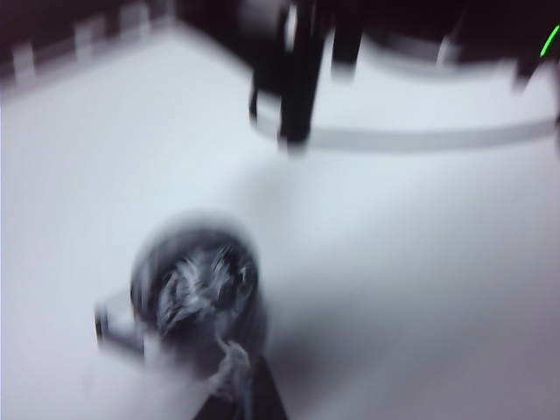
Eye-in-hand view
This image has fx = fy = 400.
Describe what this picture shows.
A blurry view of a pale surface with a dark, cup-like round object holding crumpled greyish material, and dark equipment with a curved pale band along the top.
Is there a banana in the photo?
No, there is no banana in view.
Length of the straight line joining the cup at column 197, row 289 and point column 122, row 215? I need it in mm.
164 mm
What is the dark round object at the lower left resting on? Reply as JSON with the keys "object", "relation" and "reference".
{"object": "dark round object", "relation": "on", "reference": "pale surface"}
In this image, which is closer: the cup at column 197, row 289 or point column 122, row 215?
the cup at column 197, row 289
